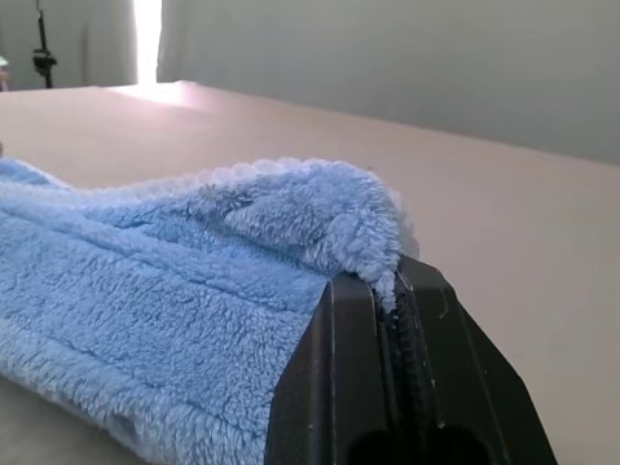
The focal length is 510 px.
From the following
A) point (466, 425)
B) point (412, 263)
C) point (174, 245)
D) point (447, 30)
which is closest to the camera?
point (466, 425)

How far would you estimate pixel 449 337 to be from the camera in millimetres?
68

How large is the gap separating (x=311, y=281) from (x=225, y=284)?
0.02m

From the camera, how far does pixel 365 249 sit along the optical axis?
9.0 centimetres

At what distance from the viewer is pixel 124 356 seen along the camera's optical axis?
0.11 m

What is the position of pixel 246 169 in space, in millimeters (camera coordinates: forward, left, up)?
(118, 14, 14)

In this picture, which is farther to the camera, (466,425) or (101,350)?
(101,350)

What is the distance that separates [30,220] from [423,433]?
13.2 centimetres

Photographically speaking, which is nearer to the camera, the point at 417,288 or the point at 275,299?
the point at 417,288

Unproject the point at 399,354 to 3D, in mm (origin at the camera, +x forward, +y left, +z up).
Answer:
(73, -13, -18)

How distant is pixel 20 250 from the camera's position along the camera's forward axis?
0.14m

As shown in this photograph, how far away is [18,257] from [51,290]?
0.066ft

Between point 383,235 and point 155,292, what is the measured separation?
5.6 centimetres

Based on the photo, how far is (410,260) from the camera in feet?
0.29

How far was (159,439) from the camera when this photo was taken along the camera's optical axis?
99 mm

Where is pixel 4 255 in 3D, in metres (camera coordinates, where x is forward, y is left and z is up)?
(0.143, 0.084, -0.007)

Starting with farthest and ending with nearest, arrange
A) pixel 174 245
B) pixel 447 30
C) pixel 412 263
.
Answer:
pixel 447 30 > pixel 174 245 > pixel 412 263

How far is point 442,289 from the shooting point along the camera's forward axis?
7.7 centimetres

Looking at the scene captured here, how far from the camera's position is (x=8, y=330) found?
128mm

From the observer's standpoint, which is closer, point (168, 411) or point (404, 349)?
point (404, 349)

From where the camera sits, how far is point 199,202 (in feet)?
0.39

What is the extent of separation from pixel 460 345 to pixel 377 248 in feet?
0.09

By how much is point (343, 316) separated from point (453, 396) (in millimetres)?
20
